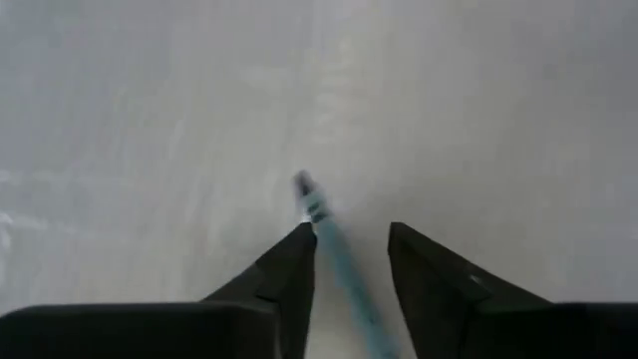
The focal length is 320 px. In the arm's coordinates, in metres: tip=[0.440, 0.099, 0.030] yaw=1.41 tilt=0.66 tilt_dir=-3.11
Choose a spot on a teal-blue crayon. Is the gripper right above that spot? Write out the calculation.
Teal-blue crayon: pixel (332, 252)
Spot straight below the gripper: (353, 241)
Gap right in the image: about -0.008 m
Gap up in the image: about -0.004 m
Image right, in the arm's axes = (cos(yaw), sin(yaw)) = (cos(1.41), sin(1.41)) = (0.160, 0.987)
Image up, in the arm's axes = (-sin(yaw), cos(yaw)) = (-0.987, 0.160)
Move = gap right * image right + gap up * image up = -0.008 * (0.160, 0.987) + (-0.004) * (-0.987, 0.160) = (0.003, -0.009) m
Goal = tip + move = (0.440, 0.099) + (0.003, -0.009) = (0.443, 0.090) m
Length of the move = sqrt(0.003^2 + (-0.009)^2) = 0.009 m
Lined up (within 0.02 m)? 0.009 < 0.02, so yes
